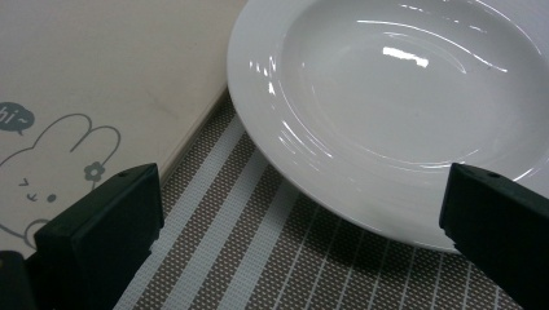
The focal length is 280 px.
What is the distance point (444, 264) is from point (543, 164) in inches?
2.90

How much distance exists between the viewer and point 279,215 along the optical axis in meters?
0.149

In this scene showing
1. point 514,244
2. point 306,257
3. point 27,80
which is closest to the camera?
point 514,244

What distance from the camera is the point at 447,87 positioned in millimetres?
185

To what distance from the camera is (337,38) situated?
195mm

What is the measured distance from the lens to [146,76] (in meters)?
0.188

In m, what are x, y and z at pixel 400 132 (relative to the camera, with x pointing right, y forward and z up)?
(0.076, 0.169, 0.013)

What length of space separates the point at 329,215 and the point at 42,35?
0.787 feet

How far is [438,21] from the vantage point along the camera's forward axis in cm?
20.1

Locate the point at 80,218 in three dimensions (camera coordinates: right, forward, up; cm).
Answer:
(-4.0, 5.8, -1.3)

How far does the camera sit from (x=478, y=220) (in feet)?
0.252

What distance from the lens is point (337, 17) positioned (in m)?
0.196

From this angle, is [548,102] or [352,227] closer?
[352,227]

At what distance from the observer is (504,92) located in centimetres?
18.0

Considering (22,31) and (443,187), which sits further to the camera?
(22,31)

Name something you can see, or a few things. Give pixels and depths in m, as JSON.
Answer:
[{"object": "plate", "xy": [400, 97], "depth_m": 0.180}]

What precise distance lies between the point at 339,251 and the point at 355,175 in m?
0.040

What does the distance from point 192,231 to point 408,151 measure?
12.8 cm
